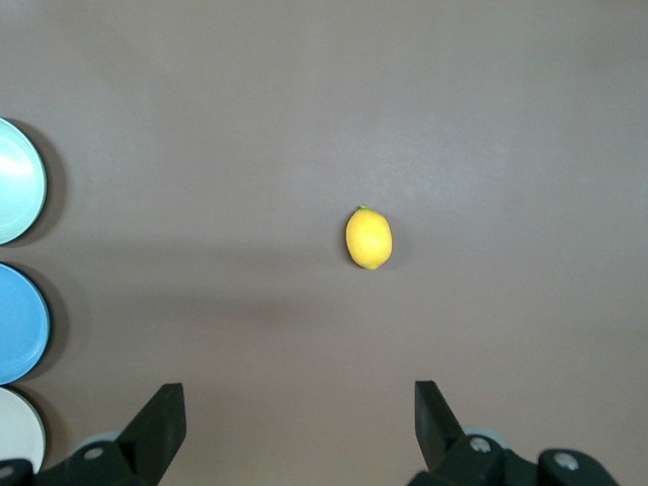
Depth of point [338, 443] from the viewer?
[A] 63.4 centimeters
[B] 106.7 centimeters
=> [A]
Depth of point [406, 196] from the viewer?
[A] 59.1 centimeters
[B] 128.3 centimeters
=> [A]
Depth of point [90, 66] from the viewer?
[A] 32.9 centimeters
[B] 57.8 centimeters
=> [B]
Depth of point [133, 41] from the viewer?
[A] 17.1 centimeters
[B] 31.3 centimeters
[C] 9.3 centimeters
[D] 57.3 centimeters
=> [D]
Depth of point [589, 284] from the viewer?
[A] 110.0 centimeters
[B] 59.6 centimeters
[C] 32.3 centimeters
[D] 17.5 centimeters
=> [B]
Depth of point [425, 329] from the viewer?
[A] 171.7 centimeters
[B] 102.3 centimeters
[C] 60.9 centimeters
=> [C]
